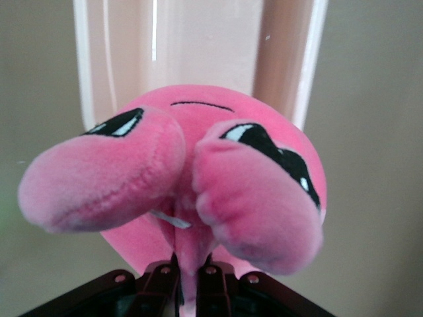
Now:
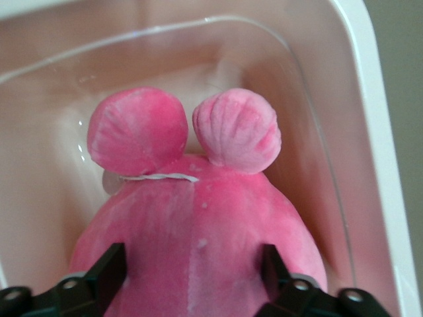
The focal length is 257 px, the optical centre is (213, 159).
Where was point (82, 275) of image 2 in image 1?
on the gripper
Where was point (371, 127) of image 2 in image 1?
out of view
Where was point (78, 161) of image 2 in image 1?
out of view
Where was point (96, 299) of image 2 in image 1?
on the gripper
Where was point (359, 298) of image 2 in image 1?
on the gripper
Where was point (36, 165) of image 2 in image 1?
out of view
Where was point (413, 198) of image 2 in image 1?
[365, 85]
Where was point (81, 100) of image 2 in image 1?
out of view
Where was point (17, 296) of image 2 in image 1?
on the gripper
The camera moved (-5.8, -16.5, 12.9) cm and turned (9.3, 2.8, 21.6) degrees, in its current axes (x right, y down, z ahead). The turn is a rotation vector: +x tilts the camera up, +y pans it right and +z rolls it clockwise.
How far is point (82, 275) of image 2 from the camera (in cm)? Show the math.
Same point in image 1: it moves with the camera, so can't triangulate
Estimated depth ~ 11.8 cm
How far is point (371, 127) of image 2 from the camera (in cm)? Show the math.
Same point in image 1: out of view, so can't triangulate
Estimated depth ~ 12.8 cm
